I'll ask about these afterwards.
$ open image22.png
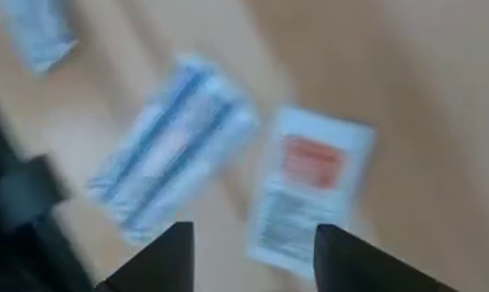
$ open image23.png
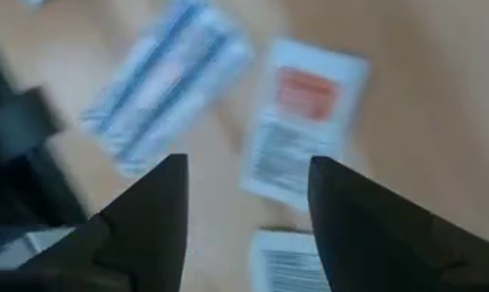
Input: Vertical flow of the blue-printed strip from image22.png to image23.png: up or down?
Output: Up
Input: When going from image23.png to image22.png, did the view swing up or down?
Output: Up
